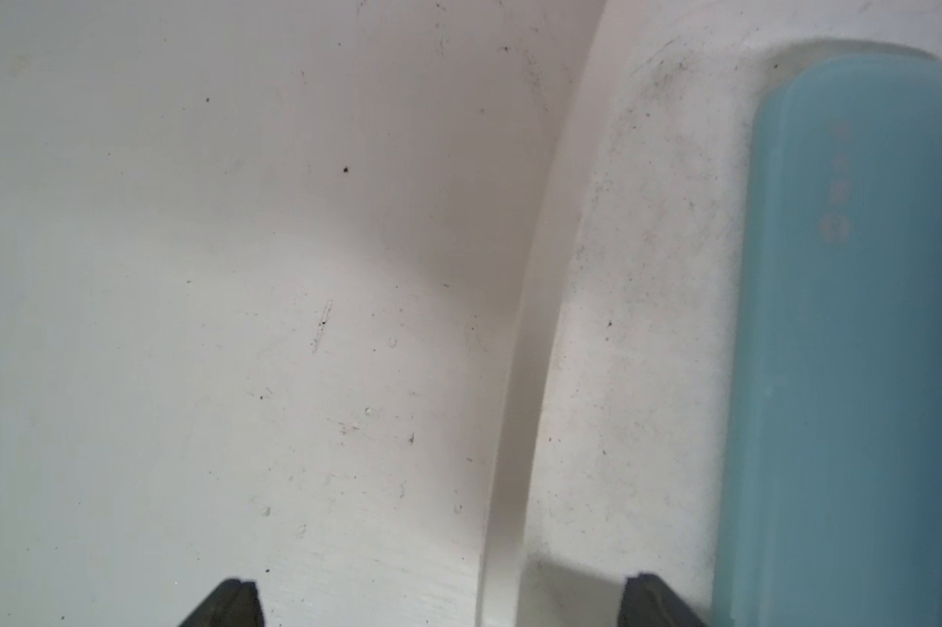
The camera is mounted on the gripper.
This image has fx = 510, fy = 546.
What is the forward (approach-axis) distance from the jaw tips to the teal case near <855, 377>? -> 8.5 cm
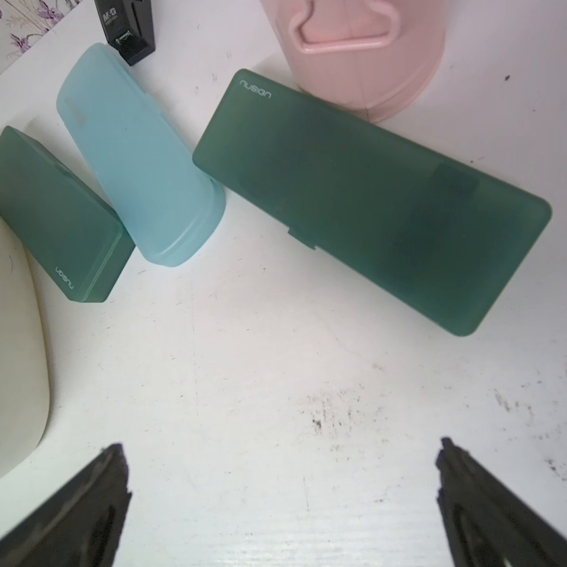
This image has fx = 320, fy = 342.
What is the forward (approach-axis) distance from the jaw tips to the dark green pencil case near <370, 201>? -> 10.7 cm
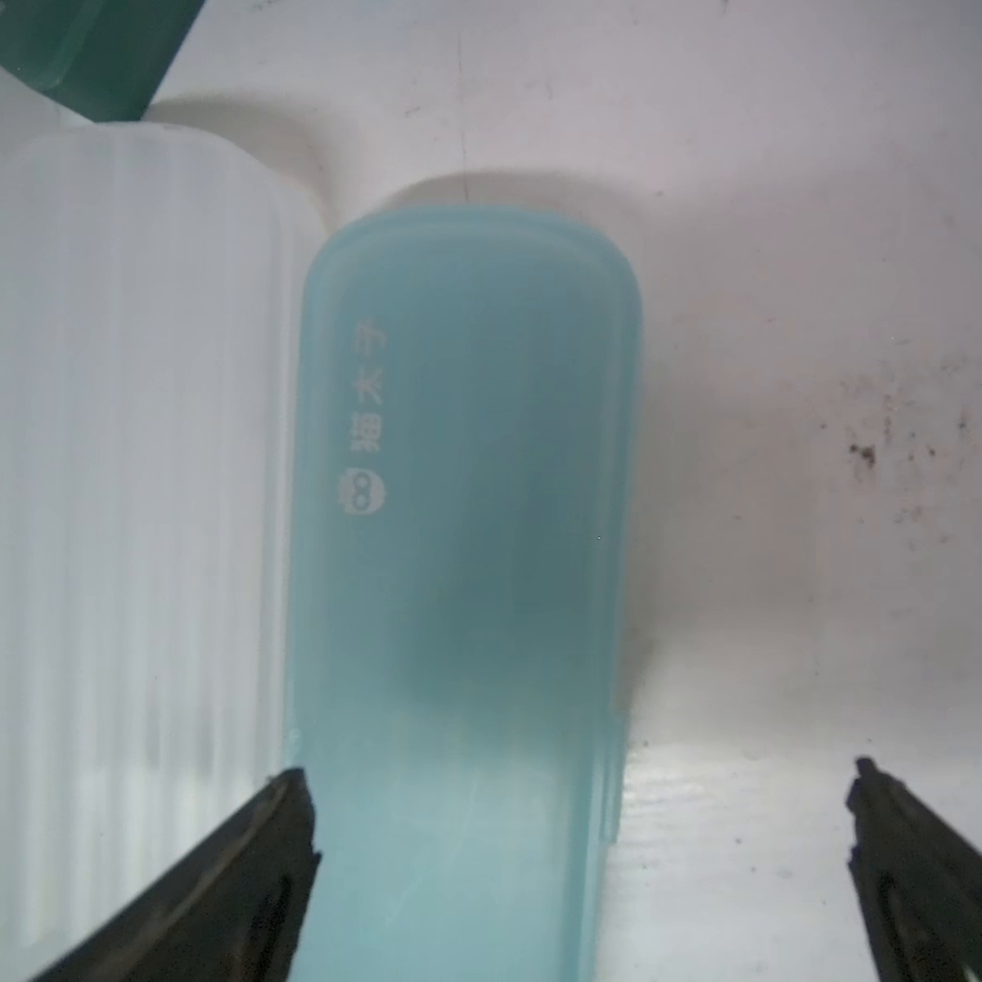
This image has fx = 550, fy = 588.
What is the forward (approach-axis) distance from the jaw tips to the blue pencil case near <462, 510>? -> 3.7 cm
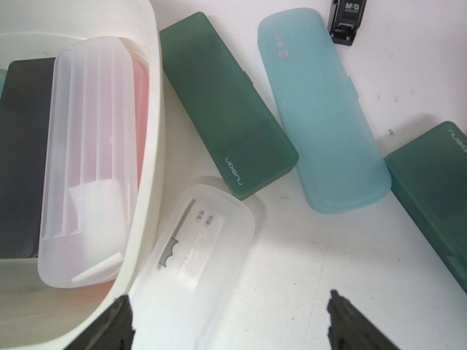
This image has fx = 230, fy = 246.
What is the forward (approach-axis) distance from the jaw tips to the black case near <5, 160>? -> 13.6 cm
